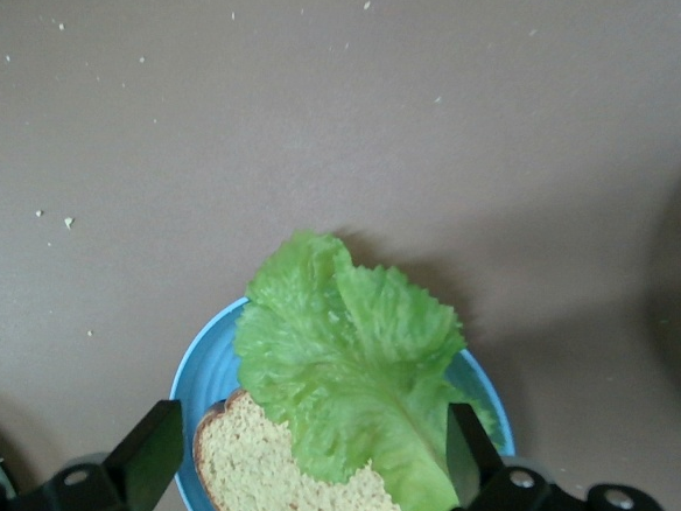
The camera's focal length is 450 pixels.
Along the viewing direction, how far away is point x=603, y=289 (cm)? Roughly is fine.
Roughly 22 centimeters.
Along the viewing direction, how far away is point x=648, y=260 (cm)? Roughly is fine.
Roughly 21 centimeters.
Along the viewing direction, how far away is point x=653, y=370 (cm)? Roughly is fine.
Roughly 22 centimeters.
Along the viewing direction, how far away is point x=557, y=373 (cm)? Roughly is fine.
Roughly 23 centimeters.
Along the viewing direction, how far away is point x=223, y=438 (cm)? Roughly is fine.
Roughly 26 centimeters.
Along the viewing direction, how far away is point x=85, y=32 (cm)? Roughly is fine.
Roughly 28 centimeters.
